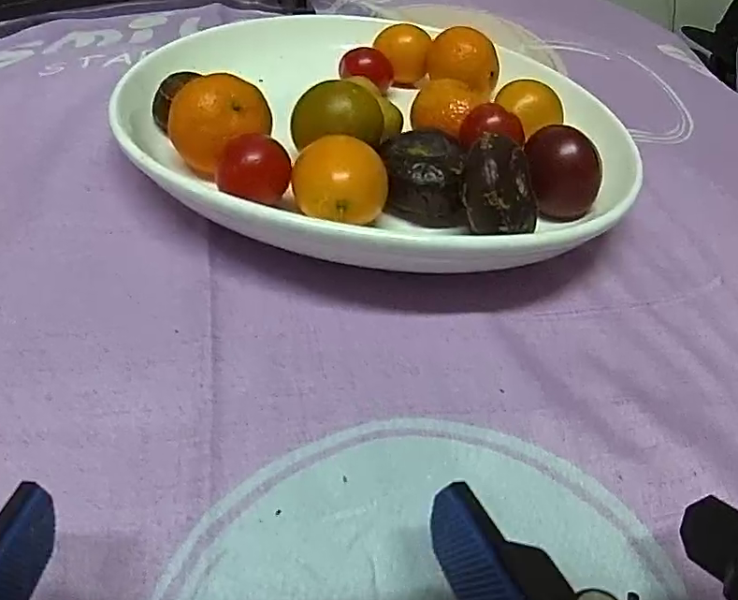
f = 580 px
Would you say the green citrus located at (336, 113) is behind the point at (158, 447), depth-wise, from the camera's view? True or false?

true

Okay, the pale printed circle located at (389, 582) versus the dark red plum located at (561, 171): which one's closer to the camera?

pale printed circle

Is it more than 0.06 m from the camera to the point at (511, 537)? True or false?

true

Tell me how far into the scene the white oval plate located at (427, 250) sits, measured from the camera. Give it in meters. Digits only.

0.175

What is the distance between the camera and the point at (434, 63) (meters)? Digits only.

0.313

